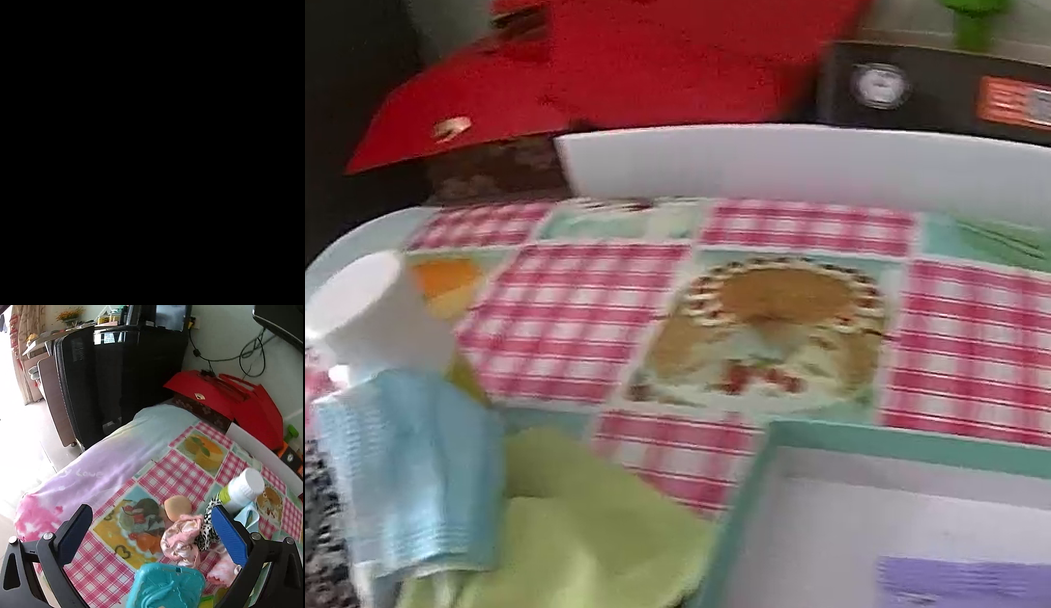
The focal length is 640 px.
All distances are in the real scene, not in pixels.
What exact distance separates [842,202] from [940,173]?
7.0 centimetres

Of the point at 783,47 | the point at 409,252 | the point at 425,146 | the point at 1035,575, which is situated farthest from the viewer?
the point at 425,146

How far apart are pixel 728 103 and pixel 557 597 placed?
0.355m

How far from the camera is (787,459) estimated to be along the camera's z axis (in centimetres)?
22.5

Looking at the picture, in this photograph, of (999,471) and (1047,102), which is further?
(1047,102)

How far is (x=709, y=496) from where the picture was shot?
239 mm

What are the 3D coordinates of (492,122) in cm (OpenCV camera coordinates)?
(-17.4, -17.3, 56.1)

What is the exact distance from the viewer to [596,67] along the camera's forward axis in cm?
47.0

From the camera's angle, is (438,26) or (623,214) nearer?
(623,214)

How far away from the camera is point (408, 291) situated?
0.238m

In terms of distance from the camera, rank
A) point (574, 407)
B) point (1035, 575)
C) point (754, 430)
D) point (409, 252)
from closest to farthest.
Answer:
point (1035, 575)
point (754, 430)
point (574, 407)
point (409, 252)

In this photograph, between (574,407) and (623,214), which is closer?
(574,407)

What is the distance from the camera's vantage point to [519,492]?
9.60 inches

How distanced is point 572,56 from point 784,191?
19.8cm

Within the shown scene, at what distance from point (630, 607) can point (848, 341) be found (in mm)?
167

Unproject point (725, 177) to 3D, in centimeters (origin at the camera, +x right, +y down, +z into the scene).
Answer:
(3.2, -9.2, 45.9)

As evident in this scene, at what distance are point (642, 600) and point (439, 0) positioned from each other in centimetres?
88.2

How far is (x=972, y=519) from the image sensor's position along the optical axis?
0.199 metres

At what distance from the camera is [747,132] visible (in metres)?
0.436

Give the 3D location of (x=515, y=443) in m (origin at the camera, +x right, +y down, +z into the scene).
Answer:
(-0.075, 0.059, 0.279)

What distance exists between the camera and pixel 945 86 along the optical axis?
37.3 centimetres

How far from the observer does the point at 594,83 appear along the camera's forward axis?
479 millimetres

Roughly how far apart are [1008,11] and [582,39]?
0.426 metres
